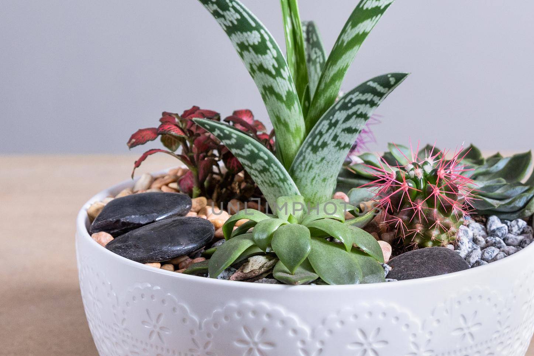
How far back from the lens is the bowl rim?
About 40cm.
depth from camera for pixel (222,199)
About 55cm.
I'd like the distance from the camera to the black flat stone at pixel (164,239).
About 46cm.
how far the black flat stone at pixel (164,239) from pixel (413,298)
About 12cm.
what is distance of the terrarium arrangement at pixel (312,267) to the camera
About 42cm.
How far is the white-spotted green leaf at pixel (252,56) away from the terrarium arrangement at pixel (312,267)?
About 10cm.
